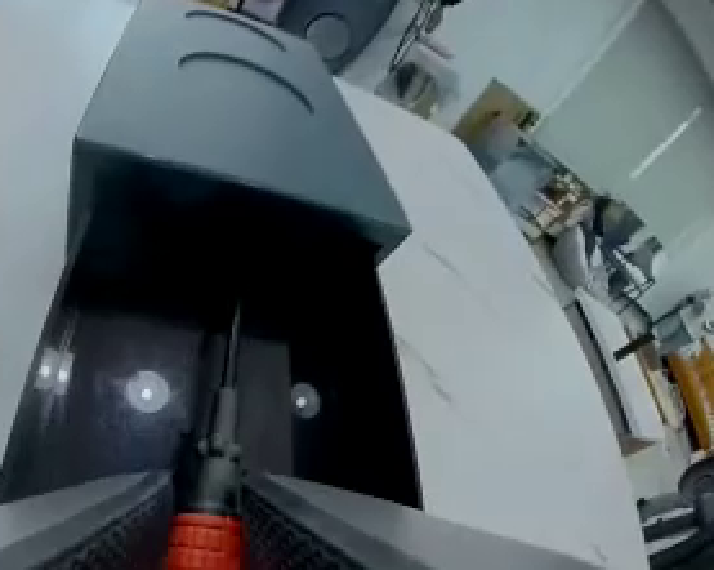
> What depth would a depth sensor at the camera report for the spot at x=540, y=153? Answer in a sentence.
The distance from the camera to the spot at x=540, y=153 comes out to 3648 millimeters.
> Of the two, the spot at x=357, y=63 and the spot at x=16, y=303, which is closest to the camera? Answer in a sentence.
Of the spot at x=357, y=63 and the spot at x=16, y=303, the lower depth value goes to the spot at x=16, y=303.
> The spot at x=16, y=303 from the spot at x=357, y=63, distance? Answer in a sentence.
A string stretched from the spot at x=16, y=303 to the spot at x=357, y=63 would measure 1440 millimeters.
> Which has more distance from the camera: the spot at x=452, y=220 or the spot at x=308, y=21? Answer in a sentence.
Depth comparison of the spot at x=308, y=21 and the spot at x=452, y=220: the farther is the spot at x=308, y=21.
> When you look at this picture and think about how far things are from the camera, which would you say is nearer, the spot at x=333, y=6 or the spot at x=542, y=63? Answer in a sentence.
Of the spot at x=542, y=63 and the spot at x=333, y=6, the one nearer the lens is the spot at x=333, y=6.
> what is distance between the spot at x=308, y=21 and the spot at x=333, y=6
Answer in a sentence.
Between the spot at x=308, y=21 and the spot at x=333, y=6, the distance is 100 millimeters.
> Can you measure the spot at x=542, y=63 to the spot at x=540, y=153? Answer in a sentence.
The real-world distance between the spot at x=542, y=63 and the spot at x=540, y=153 is approximately 802 millimeters.
